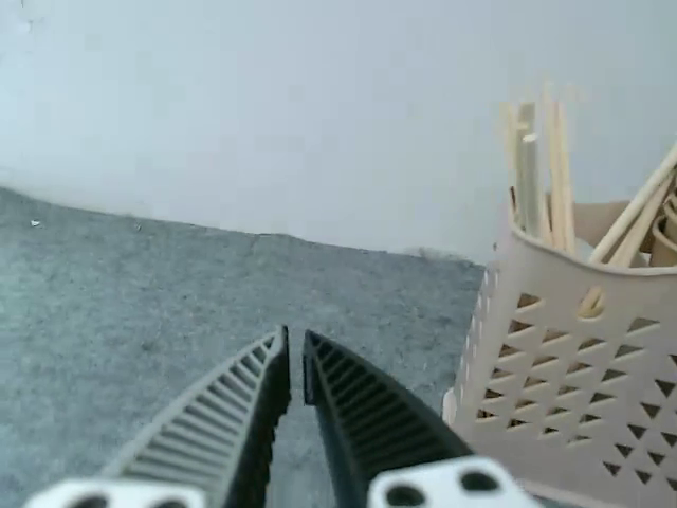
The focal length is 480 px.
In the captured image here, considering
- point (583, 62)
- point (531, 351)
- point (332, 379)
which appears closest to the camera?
point (332, 379)

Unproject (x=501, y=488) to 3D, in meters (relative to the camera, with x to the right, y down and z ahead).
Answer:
(0.024, 0.034, 0.069)

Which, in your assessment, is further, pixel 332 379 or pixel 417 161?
pixel 417 161

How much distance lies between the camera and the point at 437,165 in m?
0.439

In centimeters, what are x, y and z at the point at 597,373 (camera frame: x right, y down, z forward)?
(12.0, 5.5, 21.9)

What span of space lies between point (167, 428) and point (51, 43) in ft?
1.483

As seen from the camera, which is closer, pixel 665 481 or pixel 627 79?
pixel 665 481

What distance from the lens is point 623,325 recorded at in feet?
0.667

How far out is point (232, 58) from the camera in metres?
0.408

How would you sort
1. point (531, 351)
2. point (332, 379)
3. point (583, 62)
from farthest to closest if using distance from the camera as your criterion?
point (583, 62)
point (531, 351)
point (332, 379)

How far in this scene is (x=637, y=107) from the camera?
38.1 centimetres

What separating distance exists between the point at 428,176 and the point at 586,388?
0.849 feet

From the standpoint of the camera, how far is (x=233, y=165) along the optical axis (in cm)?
46.4

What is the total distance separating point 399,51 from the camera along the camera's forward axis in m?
0.385

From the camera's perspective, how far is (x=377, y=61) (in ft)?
1.290

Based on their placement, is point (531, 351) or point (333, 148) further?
point (333, 148)

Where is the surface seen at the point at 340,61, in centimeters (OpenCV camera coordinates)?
(0.7, -15.5, 39.7)

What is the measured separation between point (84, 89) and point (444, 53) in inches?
12.65

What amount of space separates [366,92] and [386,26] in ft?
0.177

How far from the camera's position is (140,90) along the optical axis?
435 mm

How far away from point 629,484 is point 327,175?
0.325 m

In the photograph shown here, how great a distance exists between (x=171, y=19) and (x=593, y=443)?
416 mm

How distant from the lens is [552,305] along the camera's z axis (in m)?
0.207
